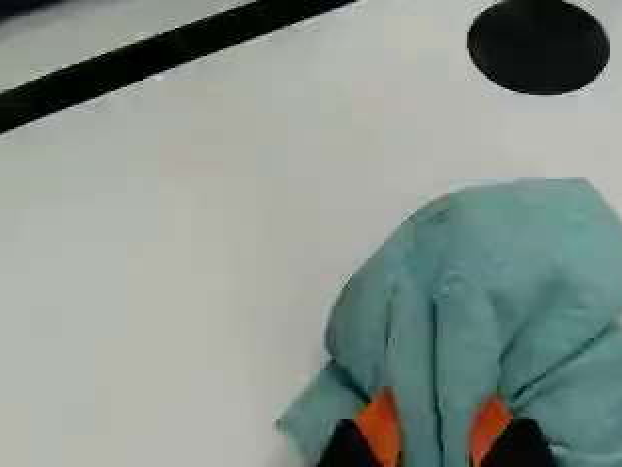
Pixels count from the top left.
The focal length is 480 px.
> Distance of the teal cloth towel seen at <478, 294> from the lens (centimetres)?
Approximately 15.6 centimetres.
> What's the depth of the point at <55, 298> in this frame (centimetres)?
Around 27.3 centimetres.
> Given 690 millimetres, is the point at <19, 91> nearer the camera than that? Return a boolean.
true
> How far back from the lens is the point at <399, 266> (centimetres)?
Maybe 17.0 centimetres.
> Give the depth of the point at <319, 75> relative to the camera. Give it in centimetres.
Roughly 32.9 centimetres.
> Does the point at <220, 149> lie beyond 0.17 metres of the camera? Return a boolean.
true
